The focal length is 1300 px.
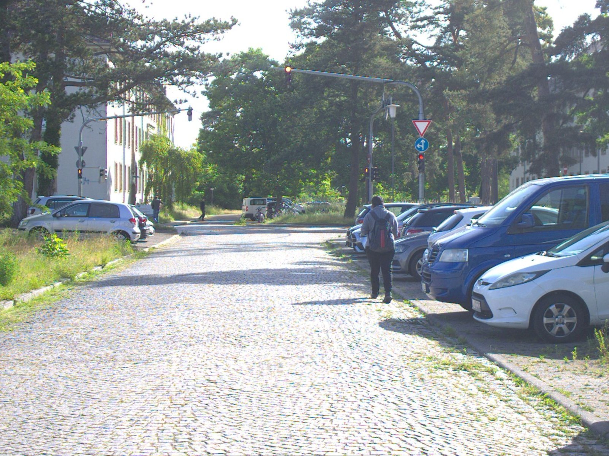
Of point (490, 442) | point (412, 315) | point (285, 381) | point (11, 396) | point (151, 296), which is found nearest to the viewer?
point (490, 442)

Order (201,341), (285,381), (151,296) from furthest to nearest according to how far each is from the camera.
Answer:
(151,296), (201,341), (285,381)

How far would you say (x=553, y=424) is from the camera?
32.0 feet

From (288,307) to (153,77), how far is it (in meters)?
40.9

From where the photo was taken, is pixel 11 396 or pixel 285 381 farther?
pixel 285 381

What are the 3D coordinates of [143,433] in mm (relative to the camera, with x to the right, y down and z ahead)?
(-1039, 1320, 8394)

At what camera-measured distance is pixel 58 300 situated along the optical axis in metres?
20.8

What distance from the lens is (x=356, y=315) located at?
17966mm

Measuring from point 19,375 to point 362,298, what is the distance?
32.2ft

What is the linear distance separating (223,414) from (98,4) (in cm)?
5592

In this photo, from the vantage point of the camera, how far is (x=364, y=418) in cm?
925

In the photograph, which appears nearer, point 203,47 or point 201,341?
point 201,341

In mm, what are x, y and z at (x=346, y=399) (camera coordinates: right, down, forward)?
(325, 1314, 10018)

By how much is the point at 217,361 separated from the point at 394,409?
10.3ft

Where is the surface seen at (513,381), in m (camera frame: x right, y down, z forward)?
(1.91, 1.40, 12.00)

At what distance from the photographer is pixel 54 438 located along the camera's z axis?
27.1ft

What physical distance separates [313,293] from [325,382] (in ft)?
34.3

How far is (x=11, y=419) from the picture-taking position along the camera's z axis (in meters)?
9.00

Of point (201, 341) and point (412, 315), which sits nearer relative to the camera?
point (201, 341)

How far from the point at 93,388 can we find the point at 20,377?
111 centimetres

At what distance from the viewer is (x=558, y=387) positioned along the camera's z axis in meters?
11.3

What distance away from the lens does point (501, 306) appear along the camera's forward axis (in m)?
15.0

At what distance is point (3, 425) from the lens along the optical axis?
28.9ft
